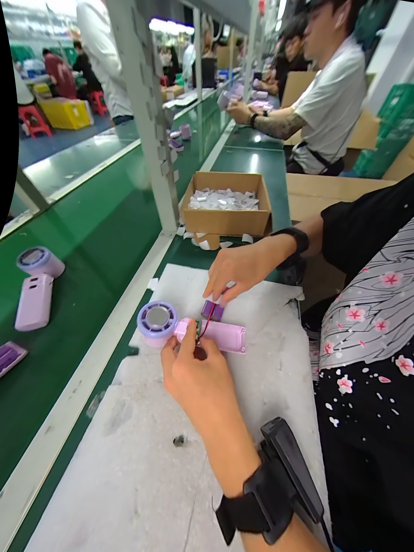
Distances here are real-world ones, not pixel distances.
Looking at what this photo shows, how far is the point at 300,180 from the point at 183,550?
1031 millimetres

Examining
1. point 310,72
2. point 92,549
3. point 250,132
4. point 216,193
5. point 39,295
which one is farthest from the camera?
point 310,72

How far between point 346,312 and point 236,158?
91.2cm

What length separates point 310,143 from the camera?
1019 mm

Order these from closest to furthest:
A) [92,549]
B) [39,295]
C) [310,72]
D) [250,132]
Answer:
[92,549] → [39,295] → [250,132] → [310,72]

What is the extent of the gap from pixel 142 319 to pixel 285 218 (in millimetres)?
485

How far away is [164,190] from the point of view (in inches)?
15.10

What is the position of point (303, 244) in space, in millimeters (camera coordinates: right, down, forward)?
(168, -54, 303)

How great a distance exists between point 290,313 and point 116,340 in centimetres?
30.8

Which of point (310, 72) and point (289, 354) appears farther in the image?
point (310, 72)

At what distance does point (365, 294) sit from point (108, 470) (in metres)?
0.362

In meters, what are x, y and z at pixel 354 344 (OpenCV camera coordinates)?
(0.180, 0.084, 0.213)

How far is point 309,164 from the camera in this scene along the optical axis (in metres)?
1.036

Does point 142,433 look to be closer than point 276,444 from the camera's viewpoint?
No

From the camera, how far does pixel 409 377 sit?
6.25 inches

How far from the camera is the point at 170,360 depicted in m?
0.224

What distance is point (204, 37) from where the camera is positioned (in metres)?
1.642

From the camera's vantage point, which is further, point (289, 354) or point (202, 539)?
point (289, 354)

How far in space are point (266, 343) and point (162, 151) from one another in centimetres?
38.8

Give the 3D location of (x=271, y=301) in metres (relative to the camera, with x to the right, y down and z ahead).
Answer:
(0.121, 0.048, 0.330)

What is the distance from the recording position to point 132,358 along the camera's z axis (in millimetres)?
268

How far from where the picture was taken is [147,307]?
25.9 centimetres

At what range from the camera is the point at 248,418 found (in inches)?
8.84
